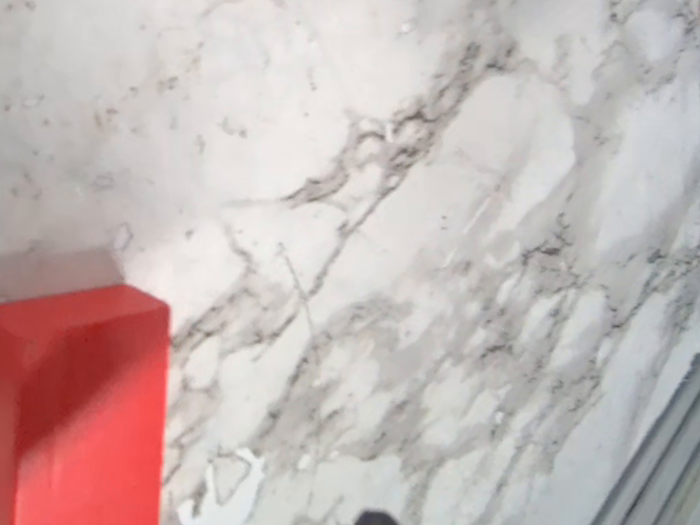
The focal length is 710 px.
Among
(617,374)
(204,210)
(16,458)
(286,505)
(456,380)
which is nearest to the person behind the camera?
(16,458)

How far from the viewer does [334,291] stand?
0.194 metres

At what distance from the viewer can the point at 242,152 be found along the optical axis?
0.509ft

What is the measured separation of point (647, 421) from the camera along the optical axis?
0.422 meters

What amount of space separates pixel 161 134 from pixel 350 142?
6.2 cm

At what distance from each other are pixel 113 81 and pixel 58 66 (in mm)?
12

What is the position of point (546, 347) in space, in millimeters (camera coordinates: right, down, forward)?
(69, 28, 307)

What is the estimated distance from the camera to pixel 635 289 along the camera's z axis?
1.217 ft

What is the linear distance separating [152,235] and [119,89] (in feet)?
0.096

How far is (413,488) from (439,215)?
8.2 centimetres

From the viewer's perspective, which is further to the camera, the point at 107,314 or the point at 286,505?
the point at 286,505

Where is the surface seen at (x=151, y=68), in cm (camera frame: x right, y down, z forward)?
(-3.8, -3.5, 13.0)

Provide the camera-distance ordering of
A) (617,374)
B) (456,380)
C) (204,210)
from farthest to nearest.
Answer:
(617,374) > (456,380) > (204,210)

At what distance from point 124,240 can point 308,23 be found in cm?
6.6

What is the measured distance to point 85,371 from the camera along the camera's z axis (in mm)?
113

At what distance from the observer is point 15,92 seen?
0.358 feet

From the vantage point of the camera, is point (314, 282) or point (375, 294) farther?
point (375, 294)

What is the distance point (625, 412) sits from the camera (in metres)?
0.392

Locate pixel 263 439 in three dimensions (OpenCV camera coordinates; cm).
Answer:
(-2.3, 4.0, 18.3)

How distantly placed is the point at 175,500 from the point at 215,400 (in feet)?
0.072

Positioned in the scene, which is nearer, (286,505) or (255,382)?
(255,382)

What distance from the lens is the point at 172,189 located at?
0.465 ft

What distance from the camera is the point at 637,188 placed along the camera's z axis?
0.350 metres
